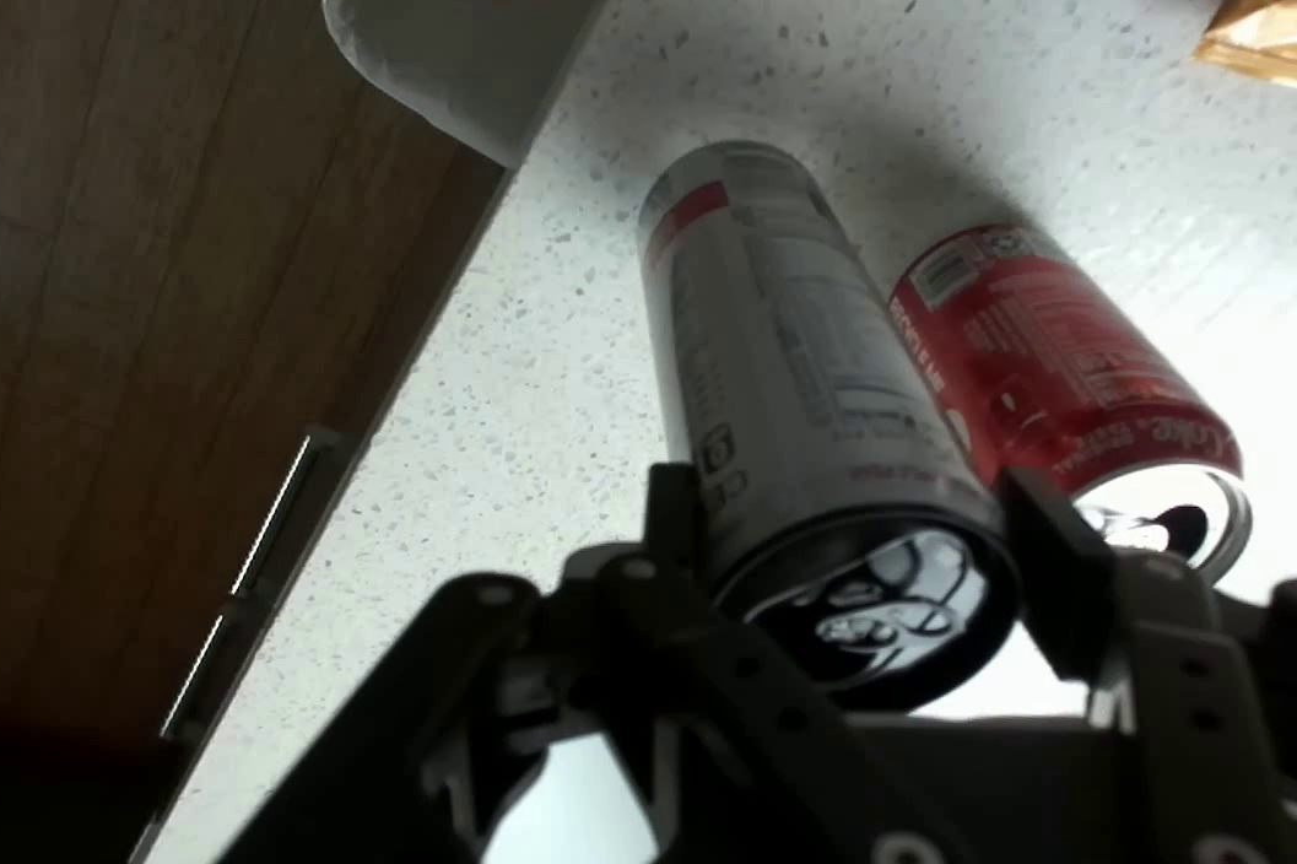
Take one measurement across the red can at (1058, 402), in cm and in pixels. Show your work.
Actual span ≈ 12.5 cm
Endpoints: (920, 256), (1221, 575)
Apparent span = √((1221 - 920)² + (575 - 256)²) = 439 px
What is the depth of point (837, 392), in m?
0.154
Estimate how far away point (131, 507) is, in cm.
149.3
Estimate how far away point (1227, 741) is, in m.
0.084
